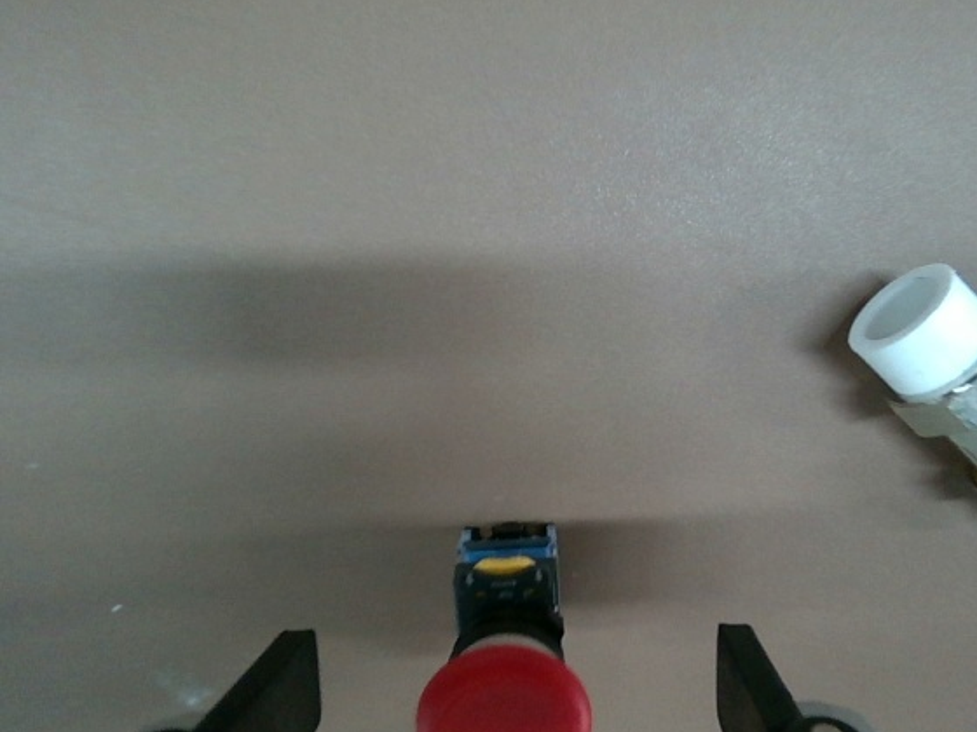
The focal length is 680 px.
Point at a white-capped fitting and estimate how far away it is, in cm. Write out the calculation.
Position in the image: (925, 332)
Edges: (882, 376), (971, 288)
Apparent span = √((971 - 882)² + (376 - 288)²) = 125 px
Real span ≈ 3.4 cm
Depth = focal length × real span / apparent span = 680 × 3.4 / 125 = 18.5 cm
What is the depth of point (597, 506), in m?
0.23
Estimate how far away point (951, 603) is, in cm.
24.6
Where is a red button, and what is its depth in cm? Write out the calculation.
Position in the image: (506, 718)
Edges: (417, 721), (590, 721)
Apparent span = 590 - 417 = 173 px
Real span ≈ 3.9 cm
Depth = focal length × real span / apparent span = 680 × 3.9 / 173 = 15.3 cm
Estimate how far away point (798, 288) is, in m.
0.22
